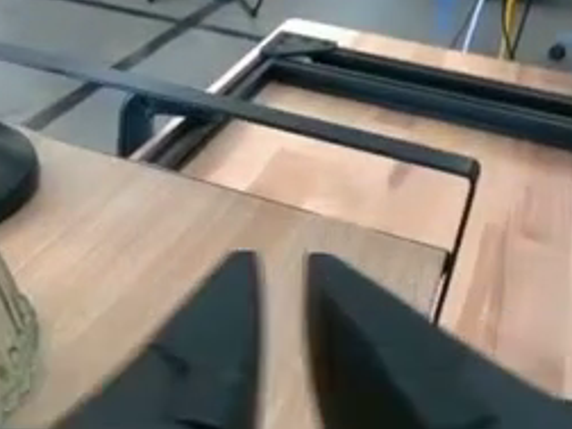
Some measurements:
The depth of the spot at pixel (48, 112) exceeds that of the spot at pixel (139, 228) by 2117 millimetres.
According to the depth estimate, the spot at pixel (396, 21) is 3394 millimetres from the camera.
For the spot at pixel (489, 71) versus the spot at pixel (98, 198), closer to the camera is the spot at pixel (98, 198).
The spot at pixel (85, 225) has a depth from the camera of 232 millimetres.
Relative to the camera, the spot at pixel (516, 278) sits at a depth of 481 millimetres.
